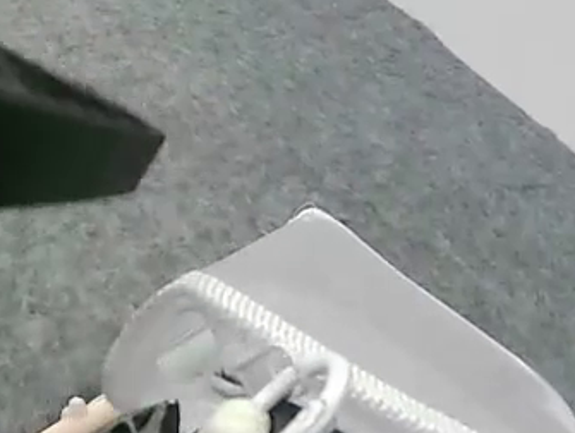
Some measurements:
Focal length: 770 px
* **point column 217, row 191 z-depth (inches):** 14.3
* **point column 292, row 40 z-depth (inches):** 18.6
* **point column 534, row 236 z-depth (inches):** 17.1
